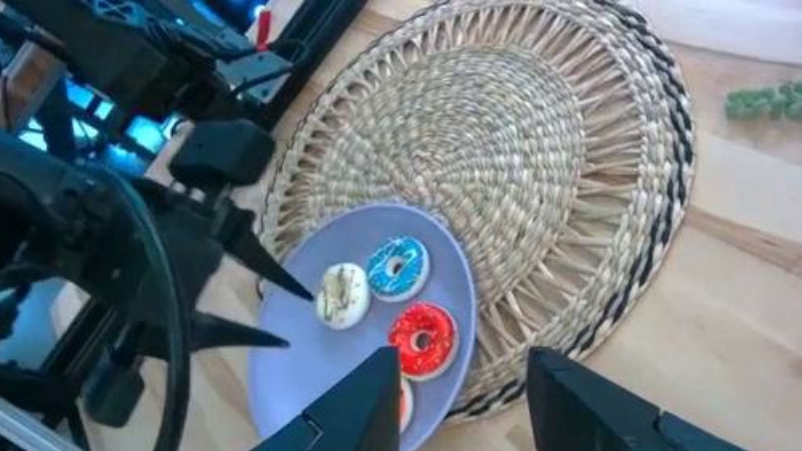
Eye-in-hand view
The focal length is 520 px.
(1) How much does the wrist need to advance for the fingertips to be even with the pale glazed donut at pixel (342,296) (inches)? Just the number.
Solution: 10.4
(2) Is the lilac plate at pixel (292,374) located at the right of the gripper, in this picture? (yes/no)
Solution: no
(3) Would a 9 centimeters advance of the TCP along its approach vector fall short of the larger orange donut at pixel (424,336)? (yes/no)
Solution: yes
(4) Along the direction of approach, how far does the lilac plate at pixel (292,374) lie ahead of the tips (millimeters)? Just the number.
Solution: 256
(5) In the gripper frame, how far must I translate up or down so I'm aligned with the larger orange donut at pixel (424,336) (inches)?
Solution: 3.8 down
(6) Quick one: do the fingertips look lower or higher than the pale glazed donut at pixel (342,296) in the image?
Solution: lower
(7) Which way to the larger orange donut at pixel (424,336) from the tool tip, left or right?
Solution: left
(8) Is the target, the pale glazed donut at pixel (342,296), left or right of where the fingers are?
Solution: left
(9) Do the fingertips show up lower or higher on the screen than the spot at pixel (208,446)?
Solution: higher
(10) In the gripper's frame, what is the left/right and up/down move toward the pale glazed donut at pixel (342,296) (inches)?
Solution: 2.8 left and 3.4 down
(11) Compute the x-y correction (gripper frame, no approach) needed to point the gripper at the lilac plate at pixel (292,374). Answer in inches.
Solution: 4.4 left and 5.9 down
